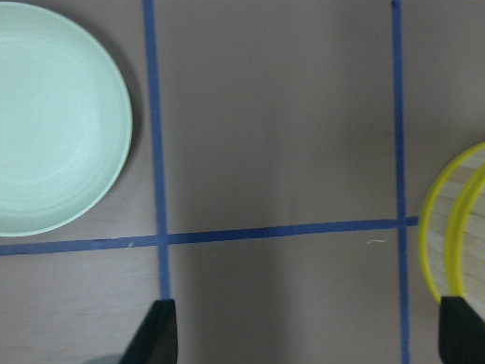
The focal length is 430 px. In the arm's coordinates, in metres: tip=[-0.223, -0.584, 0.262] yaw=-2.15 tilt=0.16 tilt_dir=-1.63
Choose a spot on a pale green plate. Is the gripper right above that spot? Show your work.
Pale green plate: pixel (52, 117)
Going straight down, the gripper lands at: (246, 205)
Gap right in the picture ≈ -0.178 m
Gap up in the picture ≈ 0.087 m
Picture right, in the arm's axes = (cos(yaw), sin(yaw)) = (cos(-2.15), sin(-2.15)) = (-0.547, -0.837)
Picture up, in the arm's axes = (-sin(yaw), cos(yaw)) = (0.837, -0.547)
Move = gap right · picture right + gap up · picture up = -0.178 · (-0.547, -0.837) + 0.087 · (0.837, -0.547) = (0.170, 0.101) m
New position = tip + move = (-0.223, -0.584) + (0.170, 0.101) = (-0.053, -0.483) m
Length of the move = √(0.170² + 0.101²) = 0.198 m
Lined up (within 0.02 m)? 0.198 ≥ 0.02, so no
